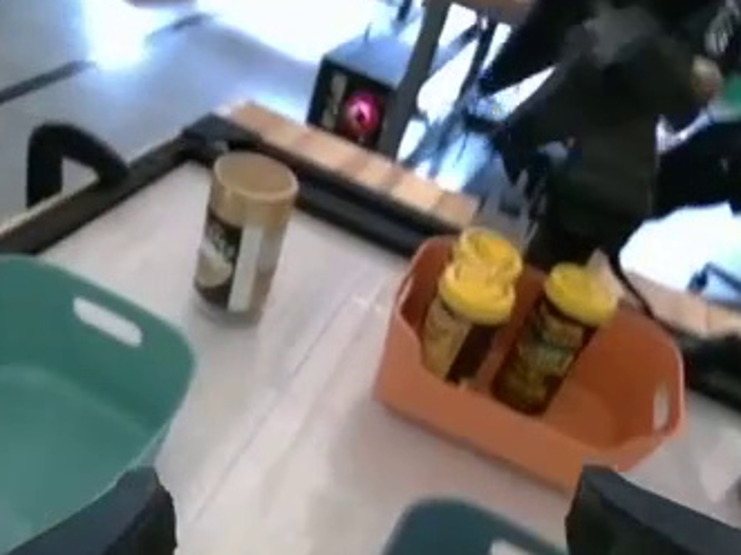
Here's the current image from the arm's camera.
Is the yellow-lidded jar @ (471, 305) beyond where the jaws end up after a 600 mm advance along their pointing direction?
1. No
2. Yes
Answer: 1.
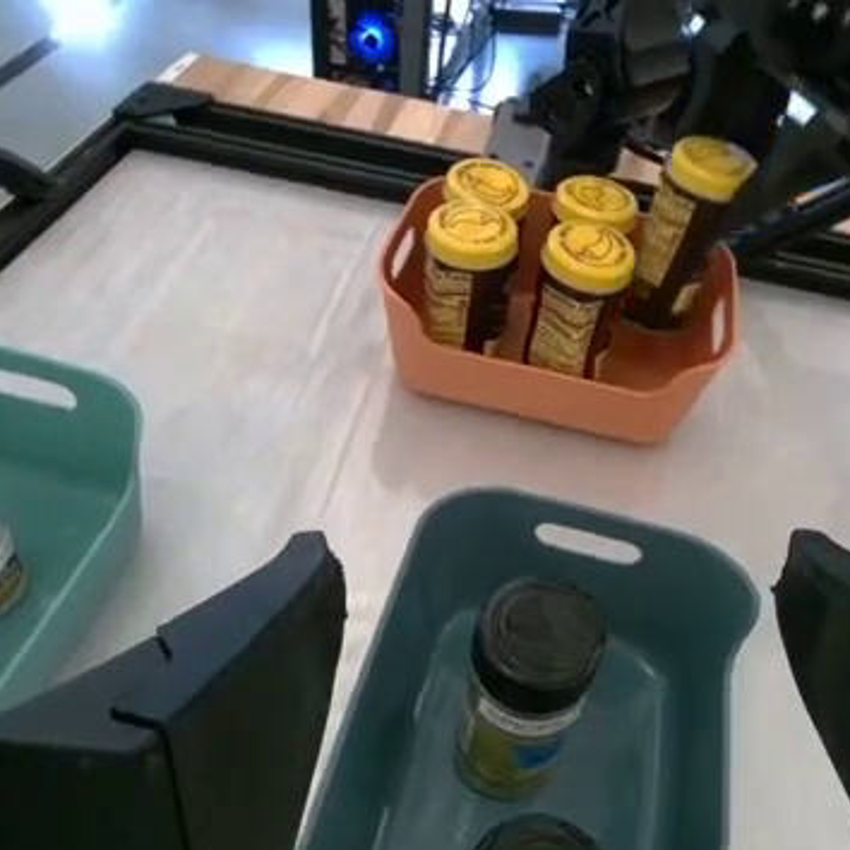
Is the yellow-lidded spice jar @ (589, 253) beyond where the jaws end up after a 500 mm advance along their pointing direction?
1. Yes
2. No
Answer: 2.
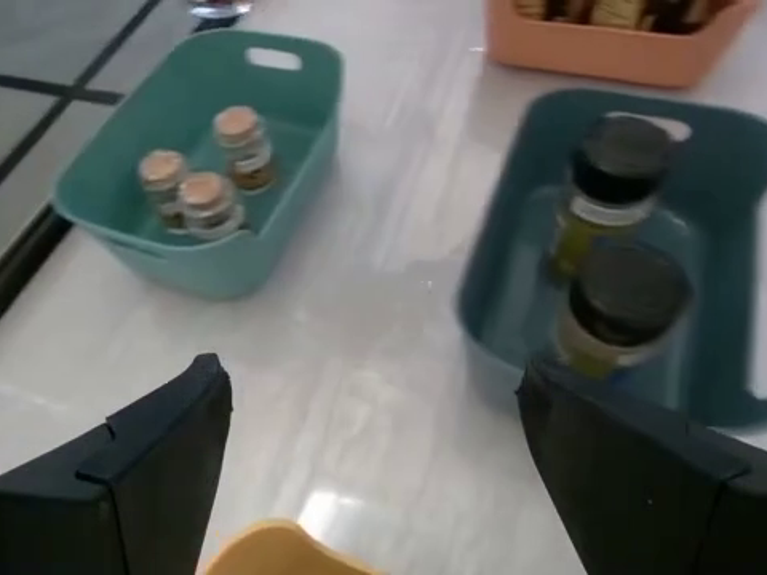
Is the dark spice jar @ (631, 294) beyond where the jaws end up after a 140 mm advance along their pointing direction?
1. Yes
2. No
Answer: 2.
